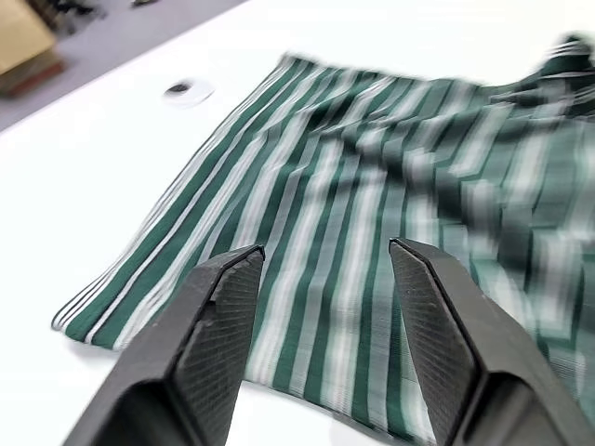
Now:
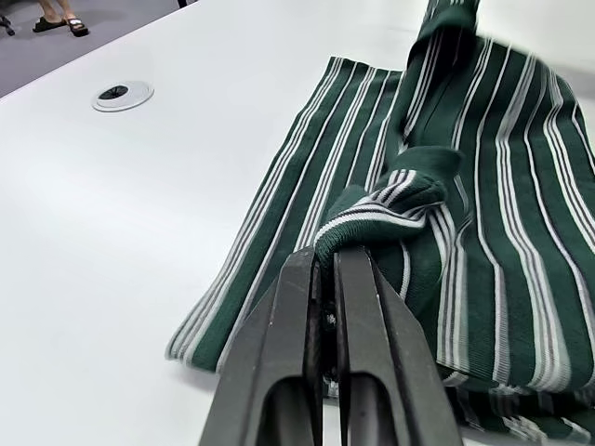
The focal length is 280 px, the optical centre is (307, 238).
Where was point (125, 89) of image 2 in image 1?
[189, 85]
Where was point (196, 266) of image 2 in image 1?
hidden
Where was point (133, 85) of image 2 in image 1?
[196, 83]
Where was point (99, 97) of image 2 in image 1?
[167, 90]
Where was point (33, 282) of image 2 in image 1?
[90, 268]
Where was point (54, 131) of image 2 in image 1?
[124, 123]
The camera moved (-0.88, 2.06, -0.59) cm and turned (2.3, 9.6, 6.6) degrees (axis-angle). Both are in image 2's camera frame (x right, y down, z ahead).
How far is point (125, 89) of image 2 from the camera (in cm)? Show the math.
Match in image 1: (189, 85)
Lens distortion: small
With the camera's turn undone = (189, 85) rotated by (-2.3, -9.6, -6.6) degrees = (114, 104)
Parallax in y = 104 − 89 = 15 px
Pixels from centre = 104 − 238 = -134 px
Depth = (focal length × move down − pixels from centre × move ahead) / parallax = (280 × 2.06 − (-134) × (-0.59)) / 15 = (576.8 − 79.06) / 15 = 497.74 / 15 = 33.2 cm
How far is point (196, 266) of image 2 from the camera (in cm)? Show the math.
Match in image 1: hidden, so can't triangulate
Estimated depth ≈ 18.4 cm
